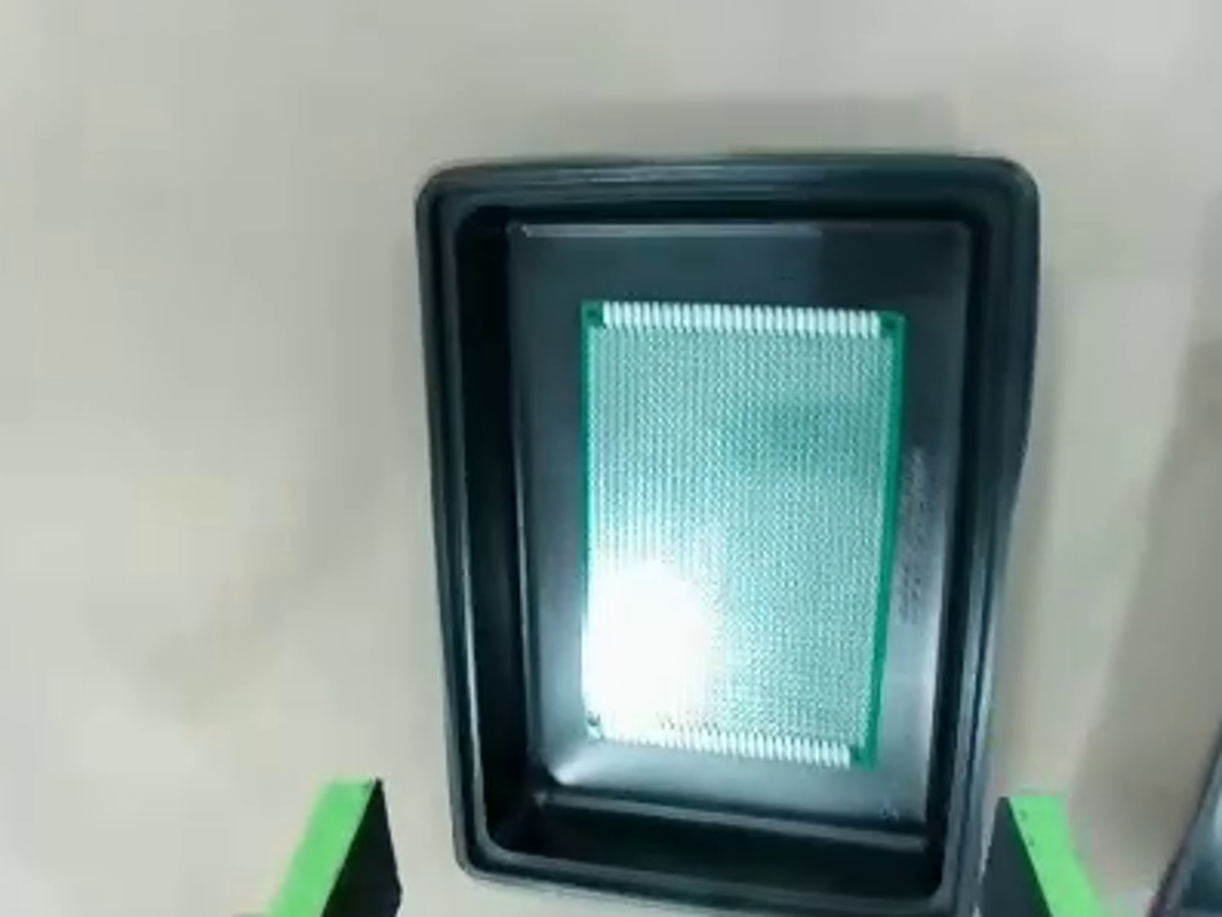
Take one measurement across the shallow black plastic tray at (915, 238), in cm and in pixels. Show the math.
Real span: about 13.3 cm
Edges: (438, 544), (1004, 544)
Span in pixels = 1004 - 438 = 566 px
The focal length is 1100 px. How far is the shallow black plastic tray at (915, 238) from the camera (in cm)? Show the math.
Distance from the camera = focal length * real span / span in pixels = 1100 * 13.3 / 566 = 25.8 cm
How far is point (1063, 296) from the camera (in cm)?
24.5
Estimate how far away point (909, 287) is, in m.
0.252
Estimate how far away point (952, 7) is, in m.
0.234
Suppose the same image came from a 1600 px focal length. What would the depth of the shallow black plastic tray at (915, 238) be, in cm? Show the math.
Distance from the camera = focal length * real span / span in pixels = 1600 * 13.3 / 566 = 37.6 cm
